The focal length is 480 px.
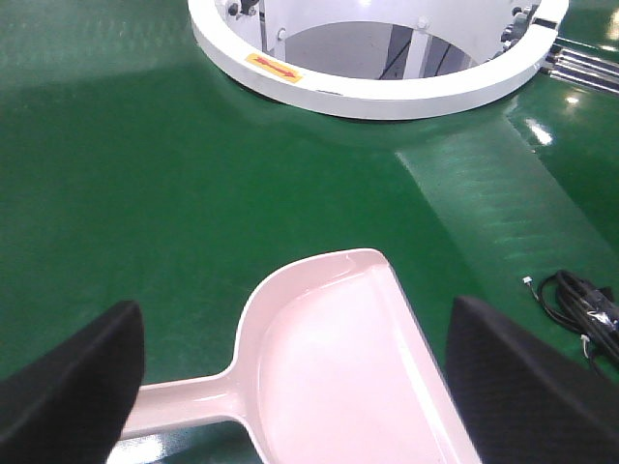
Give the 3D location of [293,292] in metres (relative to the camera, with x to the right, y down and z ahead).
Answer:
(-0.003, 0.073, 0.429)

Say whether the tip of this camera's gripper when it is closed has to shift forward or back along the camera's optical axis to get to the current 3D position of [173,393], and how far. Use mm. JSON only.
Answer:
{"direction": "forward", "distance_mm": 197}

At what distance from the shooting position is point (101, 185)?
533mm

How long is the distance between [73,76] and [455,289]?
22.33 inches

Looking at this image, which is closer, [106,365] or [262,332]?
[106,365]

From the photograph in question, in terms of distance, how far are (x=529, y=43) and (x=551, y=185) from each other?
23.2 cm

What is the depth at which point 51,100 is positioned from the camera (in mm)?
630

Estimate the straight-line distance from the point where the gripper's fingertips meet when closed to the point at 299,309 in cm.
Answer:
31.8

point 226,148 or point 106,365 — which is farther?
point 226,148

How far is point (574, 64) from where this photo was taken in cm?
69.4

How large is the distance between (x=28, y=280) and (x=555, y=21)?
29.53 inches

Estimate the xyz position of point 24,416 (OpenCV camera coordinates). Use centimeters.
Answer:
(-3.9, 2.9, 6.9)

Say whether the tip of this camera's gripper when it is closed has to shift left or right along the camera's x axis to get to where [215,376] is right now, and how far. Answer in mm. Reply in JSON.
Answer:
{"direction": "left", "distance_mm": 56}

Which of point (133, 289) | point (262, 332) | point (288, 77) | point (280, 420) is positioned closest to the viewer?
point (280, 420)

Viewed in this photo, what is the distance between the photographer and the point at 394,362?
402 millimetres

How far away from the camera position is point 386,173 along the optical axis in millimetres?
547

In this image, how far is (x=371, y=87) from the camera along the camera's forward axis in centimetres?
58.9

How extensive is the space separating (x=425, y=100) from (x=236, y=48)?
0.257m

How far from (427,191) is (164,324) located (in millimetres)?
306

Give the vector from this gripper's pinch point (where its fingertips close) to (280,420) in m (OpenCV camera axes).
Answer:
(-0.013, 0.132, 0.251)

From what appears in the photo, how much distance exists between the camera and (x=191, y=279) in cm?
45.6

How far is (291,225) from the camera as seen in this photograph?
0.499 m

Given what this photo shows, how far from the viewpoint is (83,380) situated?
8.5 cm

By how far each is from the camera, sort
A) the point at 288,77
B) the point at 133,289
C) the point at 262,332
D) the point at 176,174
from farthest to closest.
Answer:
1. the point at 288,77
2. the point at 176,174
3. the point at 133,289
4. the point at 262,332

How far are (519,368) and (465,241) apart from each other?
16.54 inches

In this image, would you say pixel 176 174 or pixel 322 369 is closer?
pixel 322 369

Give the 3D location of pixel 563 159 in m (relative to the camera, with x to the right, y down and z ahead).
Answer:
(0.313, -0.061, 0.565)
